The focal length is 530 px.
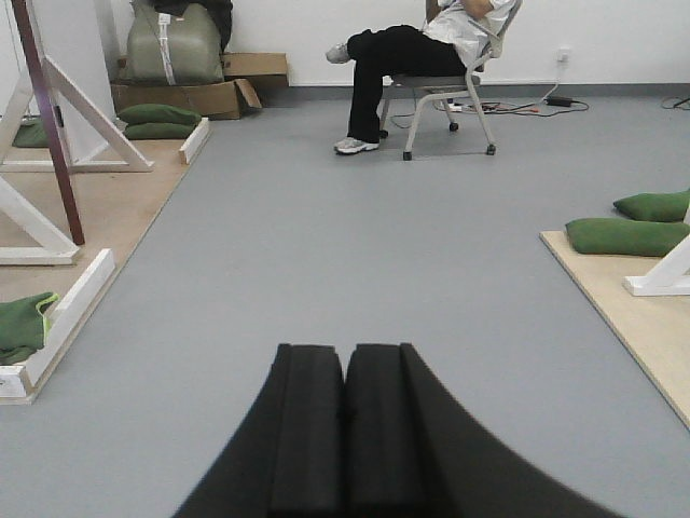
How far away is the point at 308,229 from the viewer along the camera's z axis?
7.194 feet

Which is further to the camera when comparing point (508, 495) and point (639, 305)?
point (639, 305)

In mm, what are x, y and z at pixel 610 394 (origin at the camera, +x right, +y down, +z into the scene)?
(669, 380, 1354)

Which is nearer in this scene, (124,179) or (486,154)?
(124,179)

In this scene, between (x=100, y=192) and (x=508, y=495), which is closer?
(x=508, y=495)

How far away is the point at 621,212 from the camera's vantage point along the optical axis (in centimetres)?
232.6

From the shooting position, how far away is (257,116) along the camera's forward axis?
3.776m

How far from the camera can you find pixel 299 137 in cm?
333.2

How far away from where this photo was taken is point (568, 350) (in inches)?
59.37

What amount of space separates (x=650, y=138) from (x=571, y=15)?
4.056 ft

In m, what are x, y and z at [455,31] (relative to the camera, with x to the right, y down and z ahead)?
(0.574, -1.091, 2.771)

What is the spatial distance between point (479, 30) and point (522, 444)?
2195 millimetres

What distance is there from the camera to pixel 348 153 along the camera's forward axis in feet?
9.887

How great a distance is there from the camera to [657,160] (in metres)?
2.936

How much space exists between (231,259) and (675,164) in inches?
94.60

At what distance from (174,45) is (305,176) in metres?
1.479

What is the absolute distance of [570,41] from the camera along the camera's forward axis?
13.199 feet
